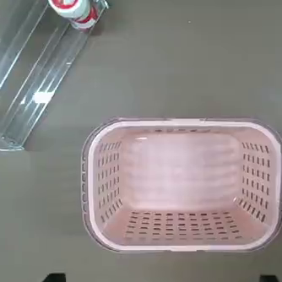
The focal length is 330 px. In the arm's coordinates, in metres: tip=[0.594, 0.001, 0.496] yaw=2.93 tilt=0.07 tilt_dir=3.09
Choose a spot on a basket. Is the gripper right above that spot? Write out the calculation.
Basket: at (185, 123)
Where the gripper would land: (165, 170)
Offset right in the image ≈ 0.029 m
Offset up in the image ≈ 0.085 m
Image right, in the arm's axes = (cos(yaw), sin(yaw)) = (cos(2.93), sin(2.93)) = (-0.978, 0.210)
Image up, in the arm's axes = (-sin(yaw), cos(yaw)) = (-0.210, -0.978)
Move = offset right × image right + offset up × image up = 0.029 × (-0.978, 0.210) + 0.085 × (-0.210, -0.978) = (-0.046, -0.077) m
Goal = tip + move = (0.594, 0.001) + (-0.046, -0.077) = (0.548, -0.076) m
Distance to move = √((-0.046)² + (-0.077)²) = 0.090 m
Lined up (within 0.02 m)? 0.090 ≥ 0.02, so no
